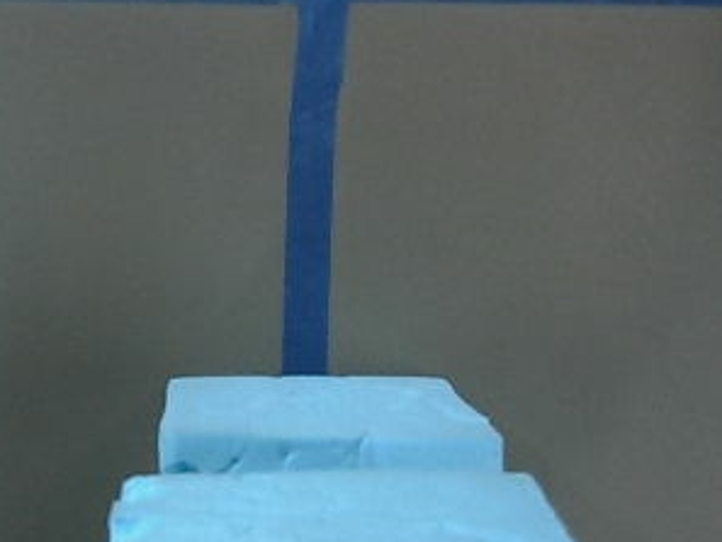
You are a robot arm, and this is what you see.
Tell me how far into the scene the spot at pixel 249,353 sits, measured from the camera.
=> Roughly 0.248 meters
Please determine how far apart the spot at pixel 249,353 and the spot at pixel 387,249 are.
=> Roughly 0.038 meters
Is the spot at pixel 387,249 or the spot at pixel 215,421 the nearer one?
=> The spot at pixel 215,421
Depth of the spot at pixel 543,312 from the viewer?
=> Roughly 0.255 meters
